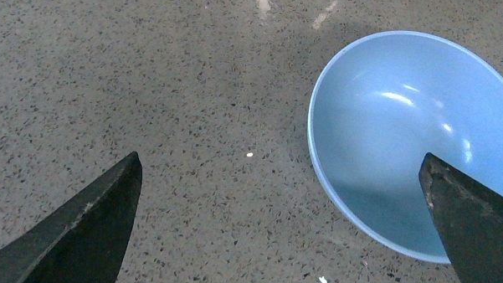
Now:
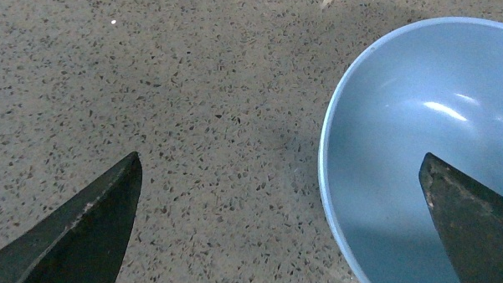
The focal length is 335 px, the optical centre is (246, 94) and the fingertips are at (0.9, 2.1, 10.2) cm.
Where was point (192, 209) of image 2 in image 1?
[214, 172]
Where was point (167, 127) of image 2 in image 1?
[195, 112]
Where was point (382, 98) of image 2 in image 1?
[353, 89]
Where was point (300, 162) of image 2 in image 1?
[294, 139]
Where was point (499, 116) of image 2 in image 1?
[438, 103]
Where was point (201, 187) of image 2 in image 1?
[220, 156]
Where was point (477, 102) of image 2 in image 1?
[422, 93]
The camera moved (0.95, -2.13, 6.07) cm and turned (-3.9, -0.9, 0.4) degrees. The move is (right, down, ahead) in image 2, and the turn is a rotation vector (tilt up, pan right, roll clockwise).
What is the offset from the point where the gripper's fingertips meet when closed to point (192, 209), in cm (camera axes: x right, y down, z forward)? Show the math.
Match in image 1: (214, 172)
Lens distortion: small
Without the rotation = (214, 172) rotated by (3.9, 0.9, -0.4) degrees = (220, 148)
Disparity in y = 148 - 209 = -61 px
Pixels from centre = 148 - 94 = 54 px
Depth = (focal length * move down - pixels from centre * move ahead) / disparity = (335 * (-2.13) - 54 * 6.07) / (-61) = (-713.55 - 327.78) / (-61) = -1041.33 / (-61) = 17.1 cm
Right of the camera = (x - centre x) * depth / focal length = (192 - 246) * 17.1 / 335 = -2.8 cm
Down from the camera = (y - centre y) * depth / focal length = (209 - 94) * 17.1 / 335 = 5.9 cm
Offset = (right, down, depth) - fingertips = (-2.8, 5.9, 17.1) - (0.9, 2.1, 10.2) = (-3.7, 3.8, 6.9) cm
Between the fingers? no
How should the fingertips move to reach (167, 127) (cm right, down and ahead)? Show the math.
Match in image 1: (195, 112)
Lens distortion: small
Without the rotation = (195, 112) rotated by (3.9, 0.9, -0.4) degrees = (200, 90)
Disparity in y = 90 - 127 = -37 px
Pixels from centre = 90 - 94 = -4 px
Depth = (focal length * move down - pixels from centre * move ahead) / disparity = (335 * (-2.13) - (-4) * 6.07) / (-37) = (-713.55 - (-24.28)) / (-37) = -689.27 / (-37) = 18.6 cm
Right of the camera = (x - centre x) * depth / focal length = (167 - 246) * 18.6 / 335 = -4.4 cm
Down from the camera = (y - centre y) * depth / focal length = (127 - 94) * 18.6 / 335 = 1.8 cm
Offset = (right, down, depth) - fingertips = (-4.4, 1.8, 18.6) - (0.9, 2.1, 10.2) = (-5.3, -0.3, 8.4) cm
Between the fingers? no
